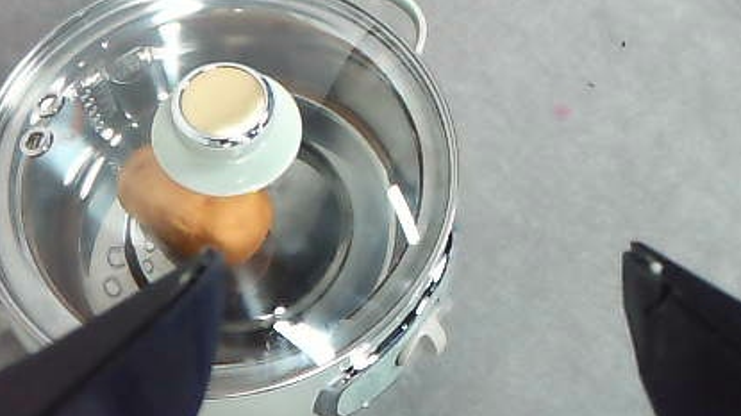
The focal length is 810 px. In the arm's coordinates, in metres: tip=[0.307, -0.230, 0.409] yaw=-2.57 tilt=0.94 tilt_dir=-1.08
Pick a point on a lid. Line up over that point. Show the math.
Lid: pixel (245, 116)
Going straight down, the gripper lands: below the image
Offset right in the image ~ -0.063 m
Offset up in the image ~ 0.151 m
Image right, in the arm's axes = (cos(yaw), sin(yaw)) = (cos(-2.57), sin(-2.57)) = (-0.841, -0.541)
Image up, in the arm's axes = (-sin(yaw), cos(yaw)) = (0.541, -0.841)
Move = offset right * image right + offset up * image up = -0.063 * (-0.841, -0.541) + 0.151 * (0.541, -0.841) = (0.135, -0.093) m
New position = tip + move = (0.307, -0.230) + (0.135, -0.093) = (0.442, -0.323) m
Distance to move = sqrt(0.135**2 + (-0.093)**2) = 0.164 m
Lined up already (within 0.02 m)? 0.164 >= 0.02, so no
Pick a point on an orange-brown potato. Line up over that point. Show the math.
Orange-brown potato: pixel (190, 220)
Going straight down, the gripper lands: below the image
Offset right in the image ~ -0.097 m
Offset up in the image ~ 0.139 m
Image right, in the arm's axes = (cos(yaw), sin(yaw)) = (cos(-2.57), sin(-2.57)) = (-0.841, -0.541)
Image up, in the arm's axes = (-sin(yaw), cos(yaw)) = (0.541, -0.841)
Move = offset right * image right + offset up * image up = -0.097 * (-0.841, -0.541) + 0.139 * (0.541, -0.841) = (0.157, -0.064) m
New position = tip + move = (0.307, -0.230) + (0.157, -0.064) = (0.464, -0.294) m
Distance to move = sqrt(0.157**2 + (-0.064)**2) = 0.170 m
Lined up already (within 0.02 m)? 0.170 >= 0.02, so no
